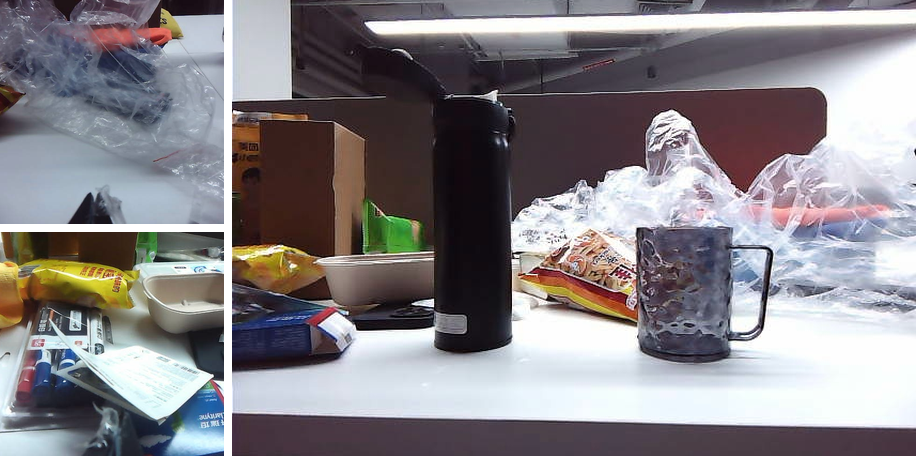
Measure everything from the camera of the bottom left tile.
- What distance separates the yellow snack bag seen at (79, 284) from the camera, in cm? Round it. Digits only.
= 33
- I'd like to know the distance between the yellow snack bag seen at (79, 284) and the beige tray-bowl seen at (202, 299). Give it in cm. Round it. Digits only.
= 23
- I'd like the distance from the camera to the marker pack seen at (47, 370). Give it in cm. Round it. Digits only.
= 25
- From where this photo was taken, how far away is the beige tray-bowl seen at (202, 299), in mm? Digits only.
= 464
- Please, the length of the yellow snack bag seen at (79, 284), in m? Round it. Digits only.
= 0.13
